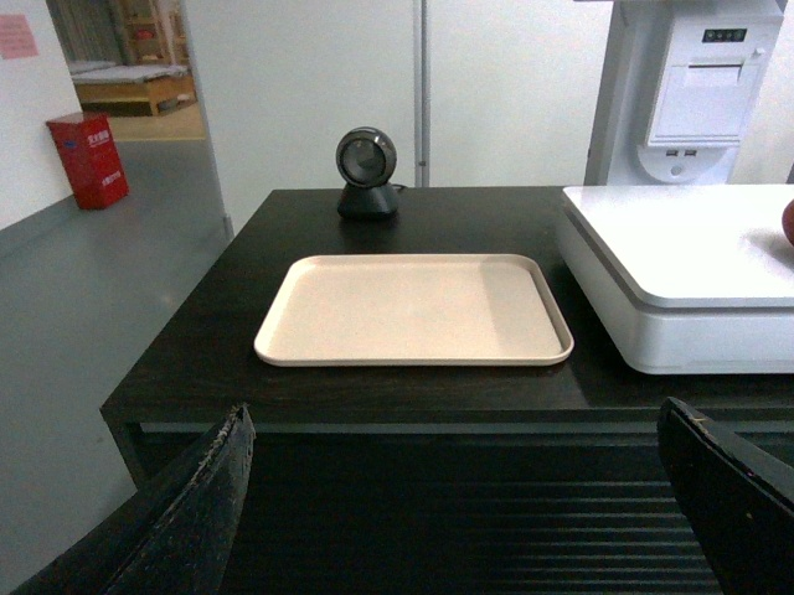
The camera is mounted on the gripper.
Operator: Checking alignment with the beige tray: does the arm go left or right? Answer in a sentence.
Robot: To bring the tool in line with the beige tray, nudge it left.
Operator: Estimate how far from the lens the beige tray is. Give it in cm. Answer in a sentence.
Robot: From the viewpoint of this photo, the beige tray is 54.6 cm away.
